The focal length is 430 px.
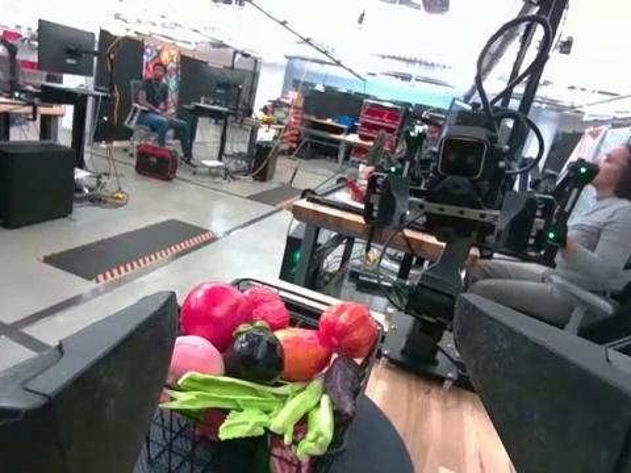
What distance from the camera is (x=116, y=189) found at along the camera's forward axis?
4.187m

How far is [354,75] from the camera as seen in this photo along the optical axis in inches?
214.94

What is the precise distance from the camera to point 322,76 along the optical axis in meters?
5.551

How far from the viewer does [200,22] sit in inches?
212.82

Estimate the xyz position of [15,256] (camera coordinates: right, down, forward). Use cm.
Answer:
(-190.7, 13.0, 255.6)

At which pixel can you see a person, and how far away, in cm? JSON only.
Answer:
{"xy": [613, 225], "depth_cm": 163.9}

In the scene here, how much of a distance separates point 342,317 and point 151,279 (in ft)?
7.981

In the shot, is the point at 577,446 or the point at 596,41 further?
the point at 596,41

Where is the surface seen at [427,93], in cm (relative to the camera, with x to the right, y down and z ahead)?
(137.6, -175.9, 535.7)

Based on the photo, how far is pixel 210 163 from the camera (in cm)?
567.4

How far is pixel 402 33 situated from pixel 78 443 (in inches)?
226.41

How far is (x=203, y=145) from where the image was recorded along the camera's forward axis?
5.944 metres

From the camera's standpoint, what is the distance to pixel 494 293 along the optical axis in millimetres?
1821

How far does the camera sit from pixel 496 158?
0.480 metres

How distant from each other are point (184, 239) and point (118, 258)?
26.59 inches

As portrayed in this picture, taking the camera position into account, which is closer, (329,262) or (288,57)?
(329,262)

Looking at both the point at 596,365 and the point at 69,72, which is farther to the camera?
the point at 69,72

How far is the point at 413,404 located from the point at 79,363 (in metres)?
0.650
